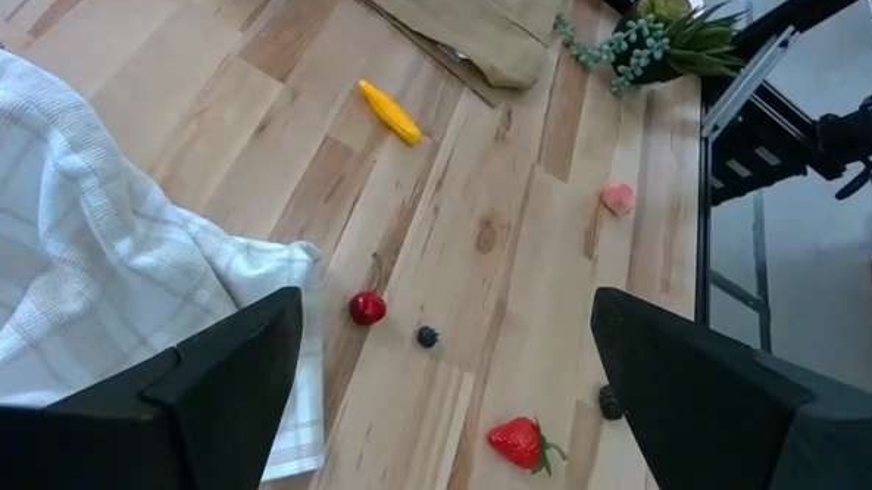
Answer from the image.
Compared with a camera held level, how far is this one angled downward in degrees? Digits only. 56
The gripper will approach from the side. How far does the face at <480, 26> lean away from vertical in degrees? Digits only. 83
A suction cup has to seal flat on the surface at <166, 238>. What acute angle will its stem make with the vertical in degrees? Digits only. 28
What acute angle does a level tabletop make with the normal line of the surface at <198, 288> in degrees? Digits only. 58
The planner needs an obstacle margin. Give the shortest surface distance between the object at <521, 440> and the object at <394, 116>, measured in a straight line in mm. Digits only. 220
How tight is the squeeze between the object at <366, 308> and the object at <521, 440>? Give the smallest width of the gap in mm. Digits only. 115
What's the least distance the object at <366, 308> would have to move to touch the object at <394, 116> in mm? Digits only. 133
